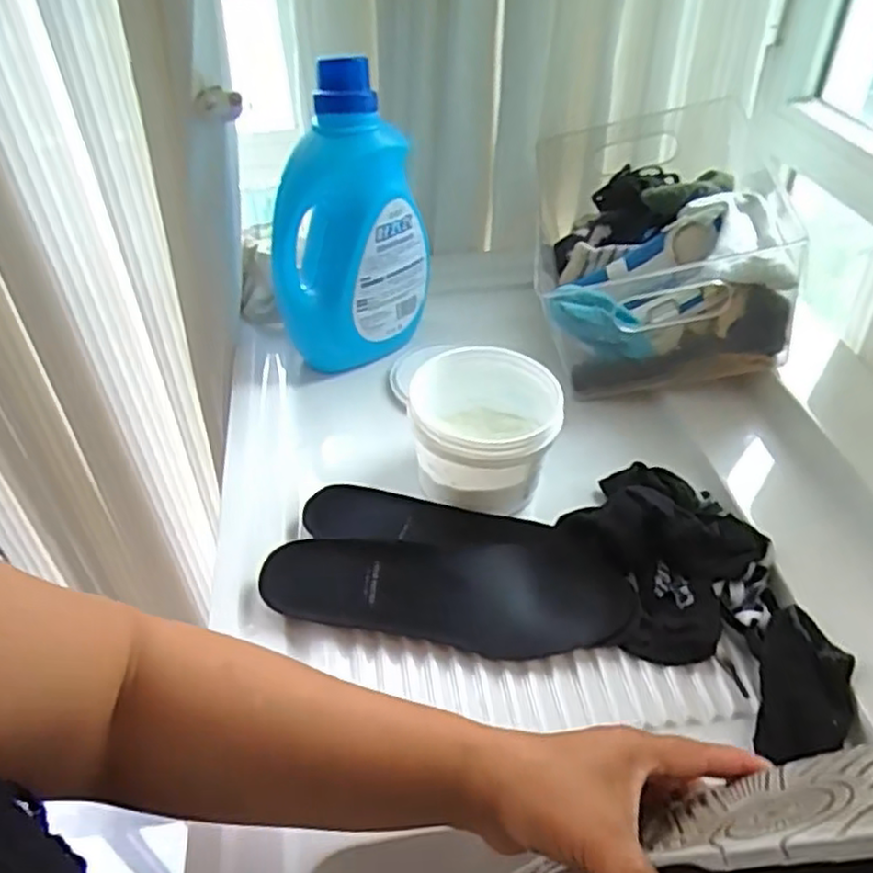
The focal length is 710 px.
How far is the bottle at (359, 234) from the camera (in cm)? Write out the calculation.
Edge pixels: (345, 55), (345, 372)
True span ≈ 31.7 cm
Apparent span = 372 - 55 = 317 px
Distance from the camera = focal length · true span / apparent span = 710 · 31.7 / 317 = 71.0 cm
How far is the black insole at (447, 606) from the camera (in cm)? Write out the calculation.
Edge pixels: (261, 597), (637, 604)
True span ≈ 28.5 cm
Apparent span = √((637 - 261)² + (604 - 597)²) = 376 px
Distance from the camera = focal length · true span / apparent span = 710 · 28.5 / 376 = 53.8 cm
